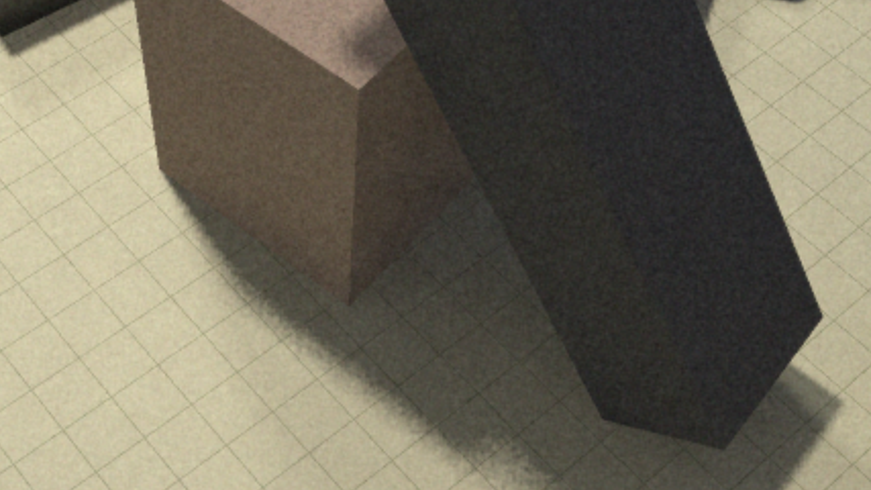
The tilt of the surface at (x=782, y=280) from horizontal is 52 deg.
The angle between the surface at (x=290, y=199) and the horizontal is 90 deg.
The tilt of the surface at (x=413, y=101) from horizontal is 90 deg.
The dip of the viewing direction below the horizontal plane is 56 deg.
